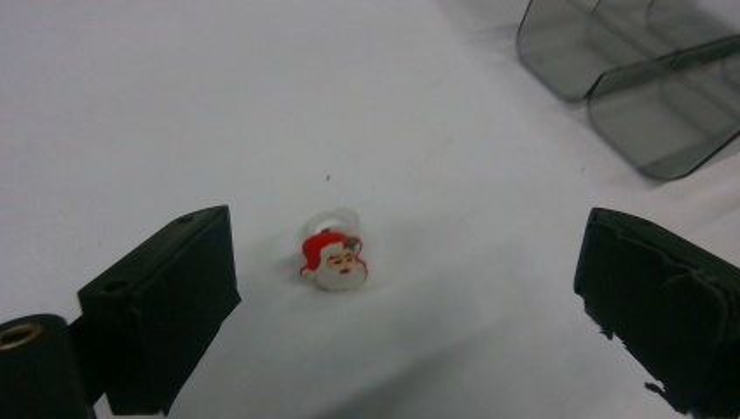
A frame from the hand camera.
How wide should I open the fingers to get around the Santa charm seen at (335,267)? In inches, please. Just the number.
0.8
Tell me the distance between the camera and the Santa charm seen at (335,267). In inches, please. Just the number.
5.2
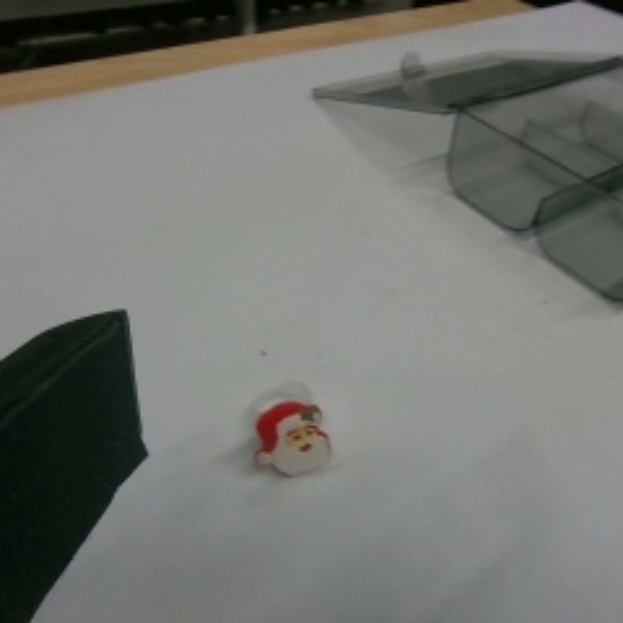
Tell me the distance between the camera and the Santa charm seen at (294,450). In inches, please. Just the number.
6.8
